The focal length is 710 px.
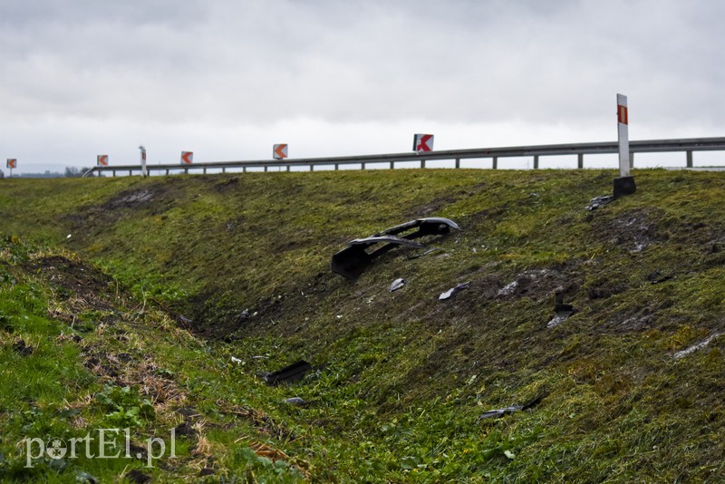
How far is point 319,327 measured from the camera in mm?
12234

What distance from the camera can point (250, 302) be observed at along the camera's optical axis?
15.0 metres

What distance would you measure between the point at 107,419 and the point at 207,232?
15794mm

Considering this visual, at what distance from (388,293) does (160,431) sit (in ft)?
21.2

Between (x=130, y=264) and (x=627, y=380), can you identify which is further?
(x=130, y=264)

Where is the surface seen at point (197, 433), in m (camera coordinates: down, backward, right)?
(1.67, -6.18, -1.44)

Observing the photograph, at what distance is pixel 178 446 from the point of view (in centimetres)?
578

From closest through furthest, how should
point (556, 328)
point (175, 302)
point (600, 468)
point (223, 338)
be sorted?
point (600, 468) < point (556, 328) < point (223, 338) < point (175, 302)

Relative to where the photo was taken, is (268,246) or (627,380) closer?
(627,380)

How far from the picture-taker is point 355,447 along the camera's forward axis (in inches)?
294

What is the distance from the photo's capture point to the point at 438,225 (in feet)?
47.3

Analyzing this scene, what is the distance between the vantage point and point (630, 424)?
5.98m

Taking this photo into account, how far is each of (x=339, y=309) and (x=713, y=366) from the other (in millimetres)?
7289

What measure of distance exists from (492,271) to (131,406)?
6.20 metres

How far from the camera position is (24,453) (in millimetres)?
5141

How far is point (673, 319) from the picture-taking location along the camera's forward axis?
299 inches

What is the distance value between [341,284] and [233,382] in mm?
4627

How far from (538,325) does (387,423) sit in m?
2.26

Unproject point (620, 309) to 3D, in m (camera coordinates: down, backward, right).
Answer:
(0.79, -8.30, 3.01)

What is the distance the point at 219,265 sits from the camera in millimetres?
18234

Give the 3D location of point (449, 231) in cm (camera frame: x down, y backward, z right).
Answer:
(-21, -1440, 177)

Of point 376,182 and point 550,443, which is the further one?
point 376,182

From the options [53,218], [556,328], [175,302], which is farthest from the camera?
[53,218]
